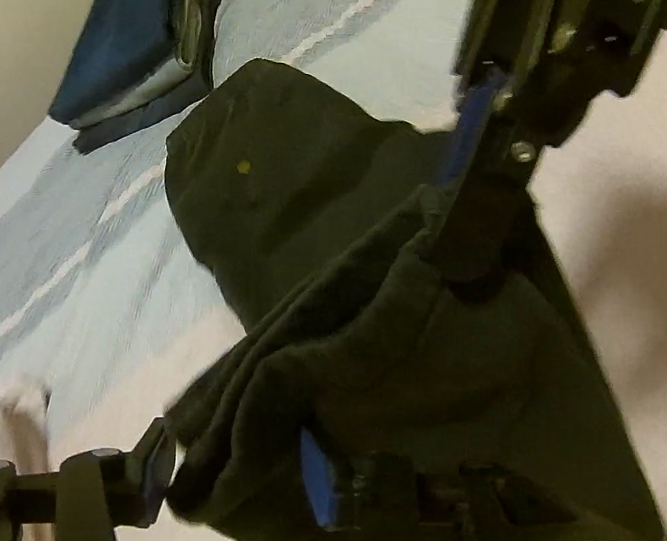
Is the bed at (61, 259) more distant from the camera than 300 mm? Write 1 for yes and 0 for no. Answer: 1
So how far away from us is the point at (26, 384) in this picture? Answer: 531 mm
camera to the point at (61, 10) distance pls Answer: 1352 mm
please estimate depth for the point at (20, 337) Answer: 598 mm
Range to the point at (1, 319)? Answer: 645 mm
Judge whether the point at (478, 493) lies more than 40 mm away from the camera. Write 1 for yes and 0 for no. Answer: 1
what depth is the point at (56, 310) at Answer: 581 mm
